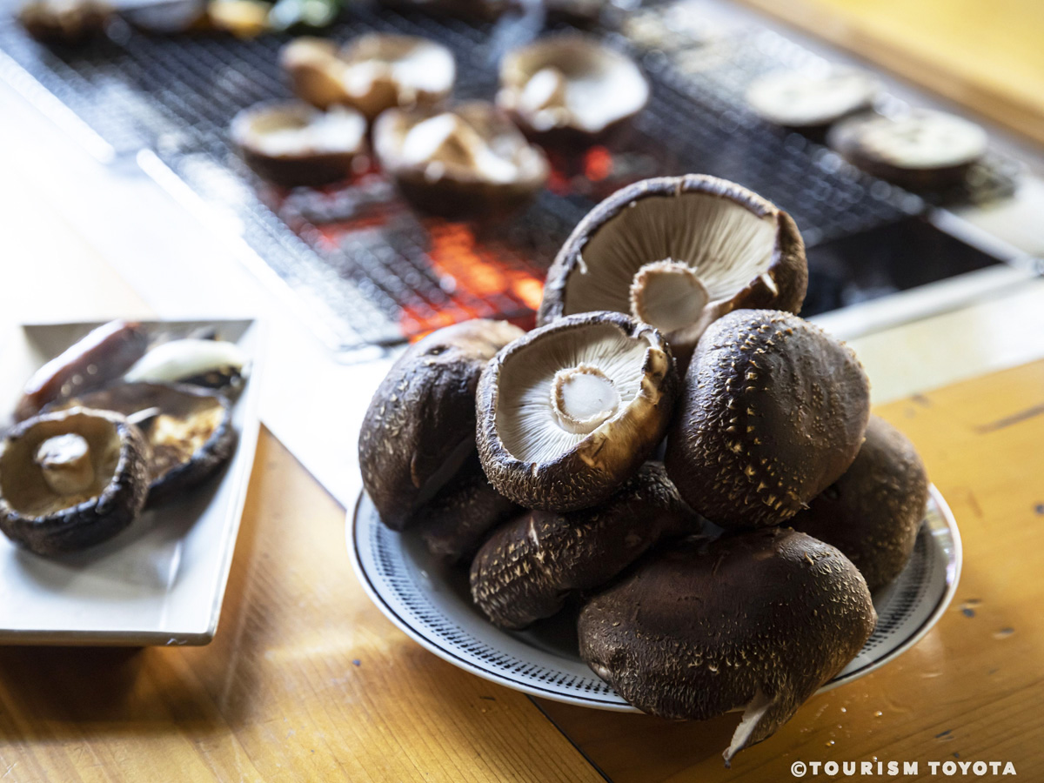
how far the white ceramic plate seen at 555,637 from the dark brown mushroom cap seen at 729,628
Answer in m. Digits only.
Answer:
0.083
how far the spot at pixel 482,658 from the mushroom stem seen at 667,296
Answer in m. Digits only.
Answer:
0.153
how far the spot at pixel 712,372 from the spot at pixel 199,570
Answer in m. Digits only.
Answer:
0.231
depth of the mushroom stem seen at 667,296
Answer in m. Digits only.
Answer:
0.578
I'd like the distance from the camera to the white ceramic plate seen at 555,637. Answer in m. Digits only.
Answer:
0.565
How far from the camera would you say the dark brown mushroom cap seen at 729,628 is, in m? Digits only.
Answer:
0.505
